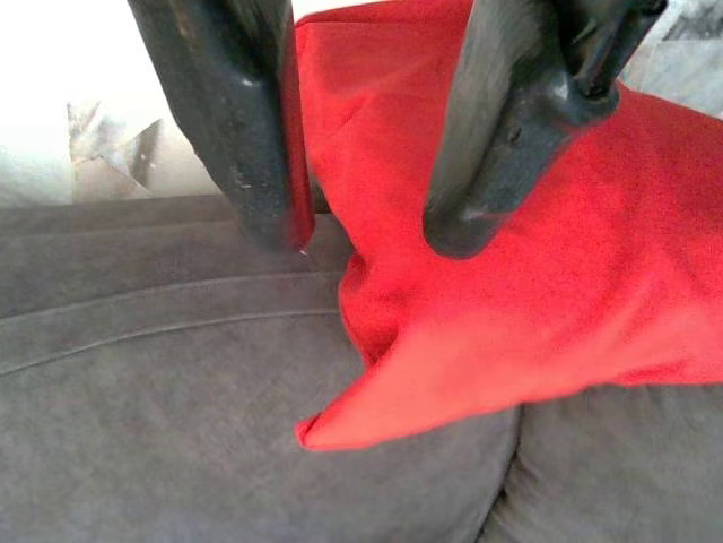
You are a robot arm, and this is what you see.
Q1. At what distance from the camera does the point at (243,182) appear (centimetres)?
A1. 6.7 centimetres

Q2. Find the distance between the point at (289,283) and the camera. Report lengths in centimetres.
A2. 36.8 centimetres

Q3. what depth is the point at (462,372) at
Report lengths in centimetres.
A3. 20.1 centimetres

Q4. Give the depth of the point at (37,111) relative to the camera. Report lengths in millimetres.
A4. 597 millimetres

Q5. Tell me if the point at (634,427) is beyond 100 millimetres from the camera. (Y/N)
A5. Y

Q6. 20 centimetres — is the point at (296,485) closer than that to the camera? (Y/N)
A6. N

